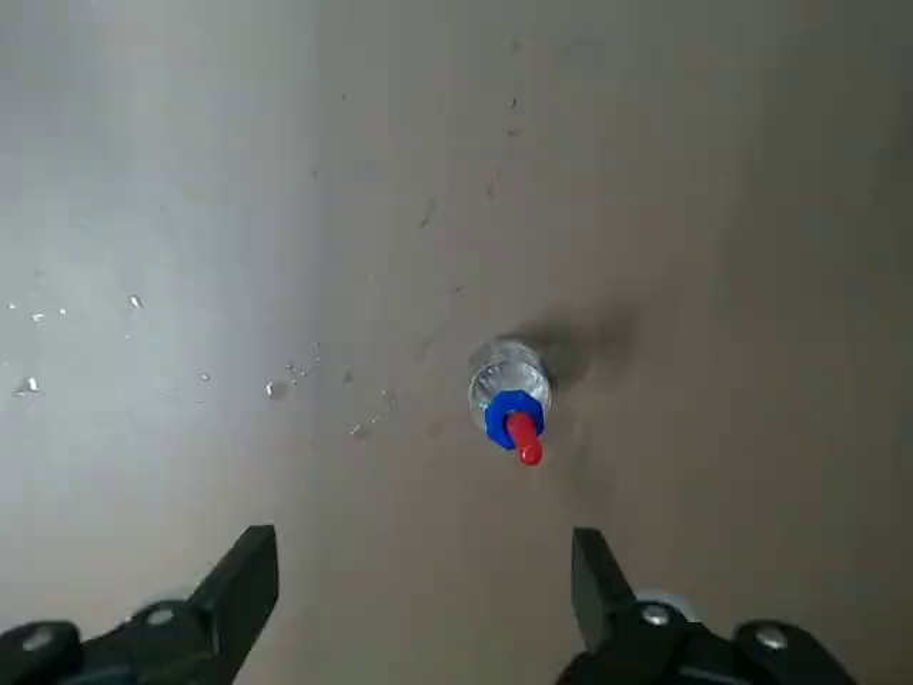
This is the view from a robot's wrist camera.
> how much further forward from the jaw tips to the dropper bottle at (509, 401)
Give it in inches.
6.8 inches.
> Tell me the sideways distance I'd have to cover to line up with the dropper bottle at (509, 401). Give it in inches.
1.5 inches right.
